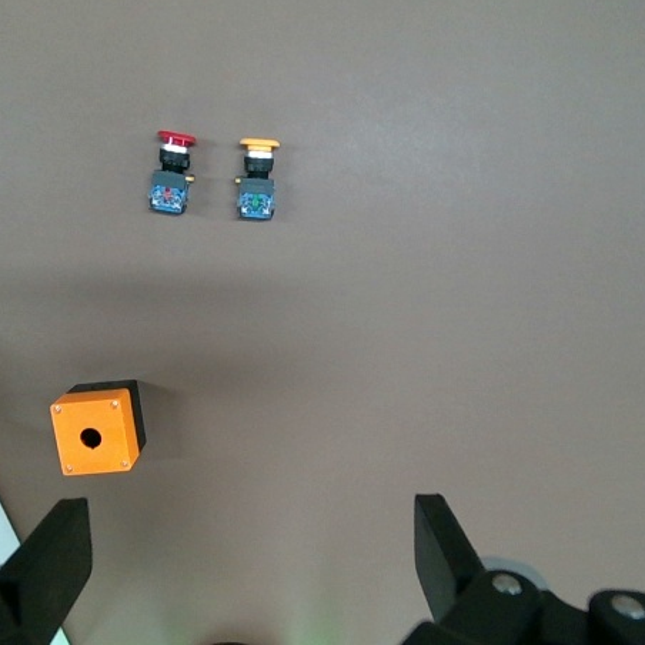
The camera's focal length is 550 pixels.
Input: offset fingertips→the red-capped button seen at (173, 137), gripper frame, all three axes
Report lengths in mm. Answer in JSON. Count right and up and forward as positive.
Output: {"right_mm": -97, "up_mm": 177, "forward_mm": 392}
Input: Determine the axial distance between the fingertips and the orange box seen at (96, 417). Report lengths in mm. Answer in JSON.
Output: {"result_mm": 377}
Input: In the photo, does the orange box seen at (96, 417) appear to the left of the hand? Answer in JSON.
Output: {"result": true}
